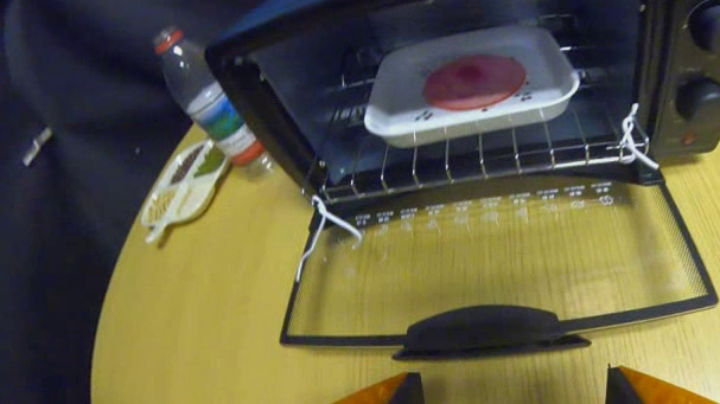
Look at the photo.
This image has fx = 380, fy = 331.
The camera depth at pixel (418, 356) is 0.22 m.
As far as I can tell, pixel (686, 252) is 0.18 m from the camera.
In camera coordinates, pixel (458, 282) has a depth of 0.25 m.
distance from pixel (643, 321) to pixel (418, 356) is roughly 0.14 m
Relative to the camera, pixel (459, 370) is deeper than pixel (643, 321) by 0.04 m.
